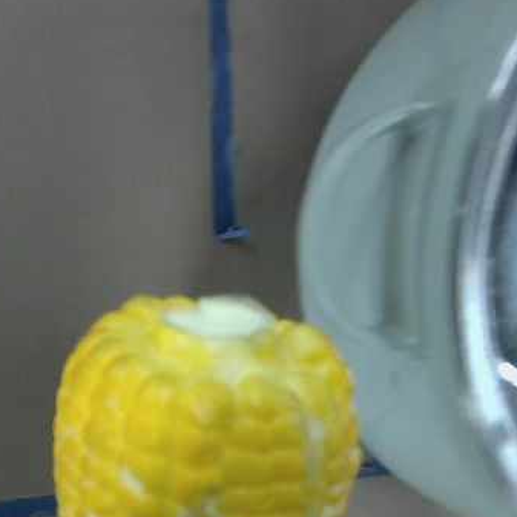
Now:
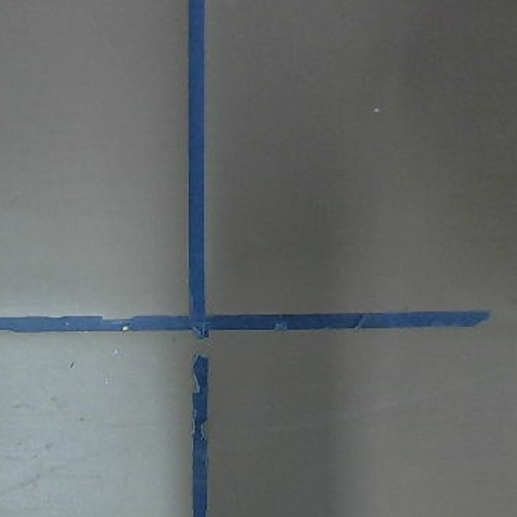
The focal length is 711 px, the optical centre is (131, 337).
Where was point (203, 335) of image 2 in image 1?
out of view
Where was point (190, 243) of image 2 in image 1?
out of view
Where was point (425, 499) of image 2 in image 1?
out of view
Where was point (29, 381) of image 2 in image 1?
out of view
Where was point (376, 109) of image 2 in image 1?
out of view
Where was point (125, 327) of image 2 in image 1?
out of view
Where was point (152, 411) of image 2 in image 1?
out of view
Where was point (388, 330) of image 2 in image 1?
out of view
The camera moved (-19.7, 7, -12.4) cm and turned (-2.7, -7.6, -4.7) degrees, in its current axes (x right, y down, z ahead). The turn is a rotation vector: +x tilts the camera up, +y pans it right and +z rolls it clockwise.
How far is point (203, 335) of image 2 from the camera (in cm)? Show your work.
In image 1: out of view, so can't triangulate
Depth ≈ 46.1 cm
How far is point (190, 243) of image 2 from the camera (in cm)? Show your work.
In image 1: out of view, so can't triangulate
Depth ≈ 45.1 cm
